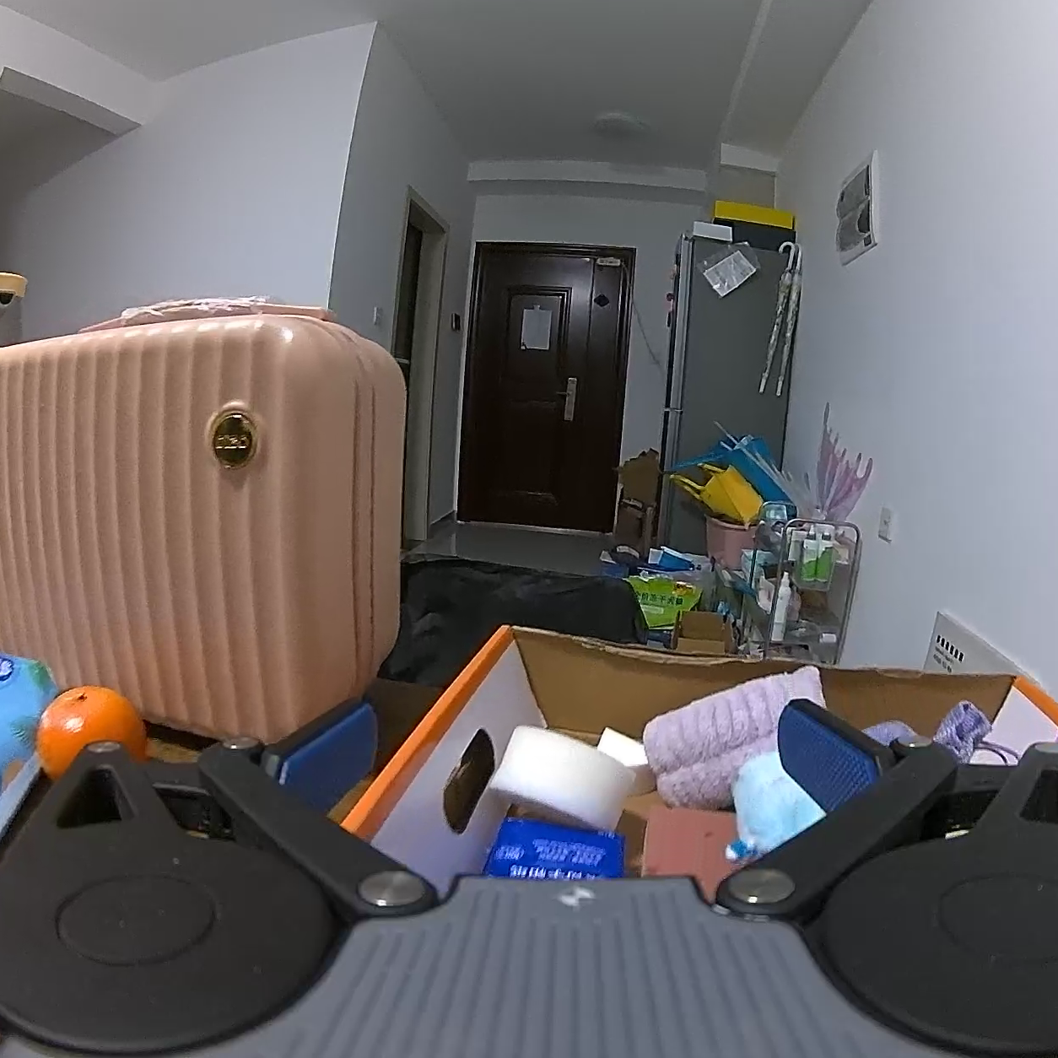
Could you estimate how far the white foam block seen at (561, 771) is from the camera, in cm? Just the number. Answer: 24.7
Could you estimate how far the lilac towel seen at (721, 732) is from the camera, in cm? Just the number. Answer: 27.3
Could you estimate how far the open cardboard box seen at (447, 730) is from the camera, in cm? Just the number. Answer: 25.1
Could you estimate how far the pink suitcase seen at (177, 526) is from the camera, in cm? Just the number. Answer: 26.7
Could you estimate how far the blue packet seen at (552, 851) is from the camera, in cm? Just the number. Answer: 23.0
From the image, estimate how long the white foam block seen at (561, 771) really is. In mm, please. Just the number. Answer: 56
